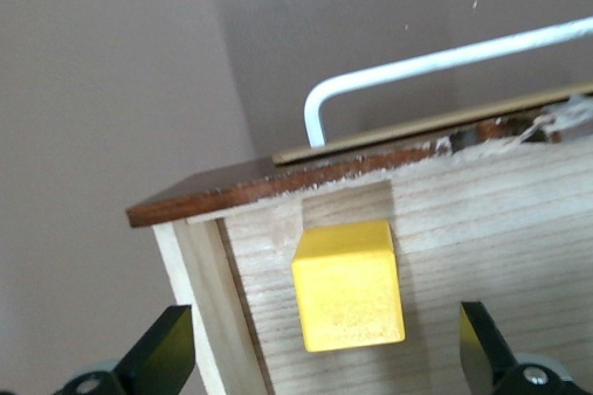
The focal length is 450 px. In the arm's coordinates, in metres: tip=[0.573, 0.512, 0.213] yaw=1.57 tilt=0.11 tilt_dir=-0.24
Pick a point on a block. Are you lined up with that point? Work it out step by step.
Block: at (347, 286)
Going straight down, the gripper lands at: (336, 244)
Gap right in the image ≈ 0.006 m
Gap up in the image ≈ -0.018 m
Image right, in the arm's axes = (cos(yaw), sin(yaw)) = (cos(1.57), sin(1.57)) = (0.001, 1.000)
Image up, in the arm's axes = (-sin(yaw), cos(yaw)) = (-1.000, 0.001)
Move = gap right × image right + gap up × image up = 0.006 × (0.001, 1.000) + (-0.018) × (-1.000, 0.001) = (0.018, 0.006) m
New position = tip + move = (0.573, 0.512) + (0.018, 0.006) = (0.591, 0.518) m
Length of the move = √(0.018² + 0.006²) = 0.019 m
Lined up (within 0.02 m)? 0.019 < 0.02, so yes
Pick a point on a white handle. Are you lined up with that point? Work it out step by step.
White handle: at (469, 53)
Going straight down, the gripper lands at: (336, 244)
Gap right in the image ≈ 0.063 m
Gap up in the image ≈ 0.089 m
Image right, in the arm's axes = (cos(yaw), sin(yaw)) = (cos(1.57), sin(1.57)) = (0.001, 1.000)
Image up, in the arm's axes = (-sin(yaw), cos(yaw)) = (-1.000, 0.001)
Move = gap right × image right + gap up × image up = 0.063 × (0.001, 1.000) + 0.089 × (-1.000, 0.001) = (-0.089, 0.063) m
New position = tip + move = (0.573, 0.512) + (-0.089, 0.063) = (0.484, 0.575) m
Length of the move = √((-0.089)² + 0.063²) = 0.109 m
Lined up (within 0.02 m)? 0.109 ≥ 0.02, so no
